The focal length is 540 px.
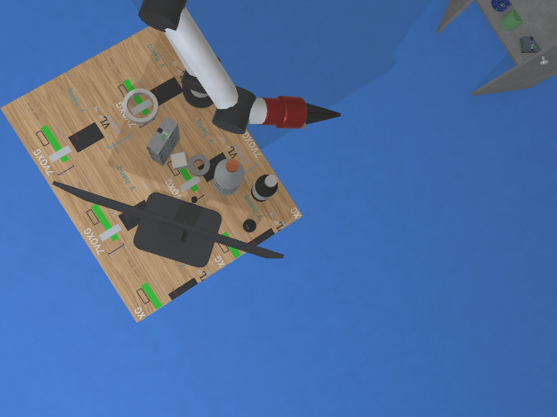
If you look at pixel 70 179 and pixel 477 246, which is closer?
pixel 70 179

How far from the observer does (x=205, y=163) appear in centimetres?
155.6

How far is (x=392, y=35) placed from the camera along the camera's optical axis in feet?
8.11

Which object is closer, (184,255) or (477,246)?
(184,255)

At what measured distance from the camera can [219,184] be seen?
1420mm

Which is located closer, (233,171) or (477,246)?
(233,171)

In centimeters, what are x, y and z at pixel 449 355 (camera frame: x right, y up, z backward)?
(74.6, -64.2, -237.4)

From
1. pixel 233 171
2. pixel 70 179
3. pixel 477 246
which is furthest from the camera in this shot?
pixel 477 246

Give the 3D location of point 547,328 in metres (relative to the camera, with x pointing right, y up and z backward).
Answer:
(1.207, -0.542, -2.451)

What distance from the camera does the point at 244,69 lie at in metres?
2.36

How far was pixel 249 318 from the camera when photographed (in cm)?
226.3

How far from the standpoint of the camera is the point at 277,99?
1301 millimetres

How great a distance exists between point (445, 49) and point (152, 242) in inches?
67.34

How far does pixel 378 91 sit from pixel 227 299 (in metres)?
1.14

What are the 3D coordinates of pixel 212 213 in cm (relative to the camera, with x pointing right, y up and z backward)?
(-19.0, -1.3, -155.5)

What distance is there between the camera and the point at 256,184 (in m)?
1.45

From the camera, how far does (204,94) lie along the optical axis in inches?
60.33

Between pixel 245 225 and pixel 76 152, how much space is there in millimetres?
522

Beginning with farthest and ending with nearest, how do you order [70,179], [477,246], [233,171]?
[477,246] → [70,179] → [233,171]

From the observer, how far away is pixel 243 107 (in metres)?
1.24

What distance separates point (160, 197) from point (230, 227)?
0.713ft

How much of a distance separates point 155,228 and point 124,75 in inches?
17.97

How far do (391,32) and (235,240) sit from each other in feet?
5.54
